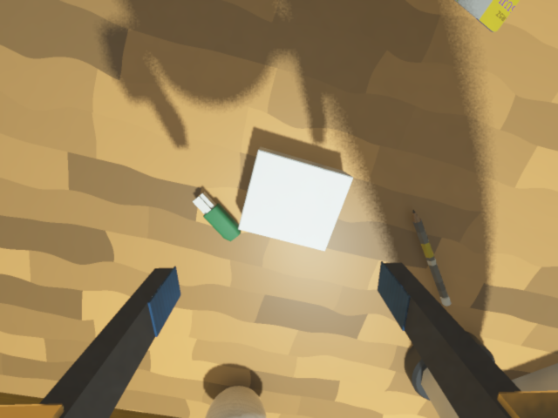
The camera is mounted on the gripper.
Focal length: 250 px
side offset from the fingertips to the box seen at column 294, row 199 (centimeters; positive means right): 1.3
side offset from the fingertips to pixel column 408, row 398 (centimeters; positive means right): 16.1
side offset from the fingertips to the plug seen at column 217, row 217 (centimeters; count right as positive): -5.1
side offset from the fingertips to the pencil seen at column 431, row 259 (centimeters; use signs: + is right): 14.5
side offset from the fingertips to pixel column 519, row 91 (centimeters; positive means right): 19.1
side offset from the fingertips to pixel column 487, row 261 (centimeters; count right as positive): 20.8
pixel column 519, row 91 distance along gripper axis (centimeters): 11.2
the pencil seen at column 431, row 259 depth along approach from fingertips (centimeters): 10.4
